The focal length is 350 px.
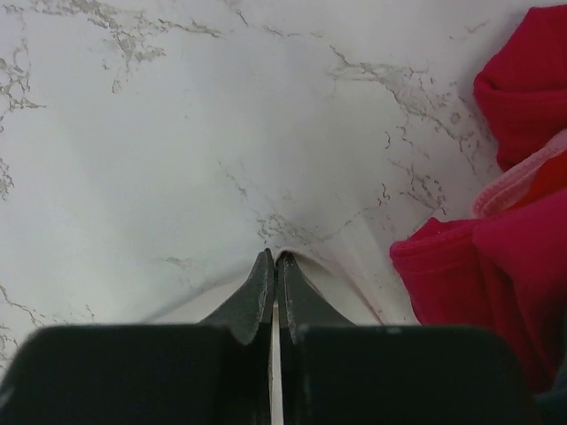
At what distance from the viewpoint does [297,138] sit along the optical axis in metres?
0.155

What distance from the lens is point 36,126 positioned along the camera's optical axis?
0.181m

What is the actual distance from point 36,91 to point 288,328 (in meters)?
0.189

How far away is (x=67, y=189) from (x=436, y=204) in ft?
0.595

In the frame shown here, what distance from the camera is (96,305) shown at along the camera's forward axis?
0.183 m

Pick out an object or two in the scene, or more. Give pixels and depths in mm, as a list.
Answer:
- cream cloth [335, 287]: 158 mm

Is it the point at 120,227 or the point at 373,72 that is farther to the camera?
the point at 120,227

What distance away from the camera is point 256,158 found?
0.160m

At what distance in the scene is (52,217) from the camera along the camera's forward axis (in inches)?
7.24

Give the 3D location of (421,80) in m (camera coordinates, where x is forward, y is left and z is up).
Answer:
(0.144, -0.058, 0.056)

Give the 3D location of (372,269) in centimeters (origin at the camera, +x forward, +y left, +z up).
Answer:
(15.4, -4.0, -2.5)

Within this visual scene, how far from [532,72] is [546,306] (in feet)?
0.277

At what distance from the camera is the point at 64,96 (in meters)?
0.176

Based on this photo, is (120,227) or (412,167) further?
(120,227)

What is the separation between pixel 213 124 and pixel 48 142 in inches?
3.65

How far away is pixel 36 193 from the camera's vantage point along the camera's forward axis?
185 millimetres

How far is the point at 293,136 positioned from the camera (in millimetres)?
156

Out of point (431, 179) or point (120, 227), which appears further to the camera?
point (120, 227)
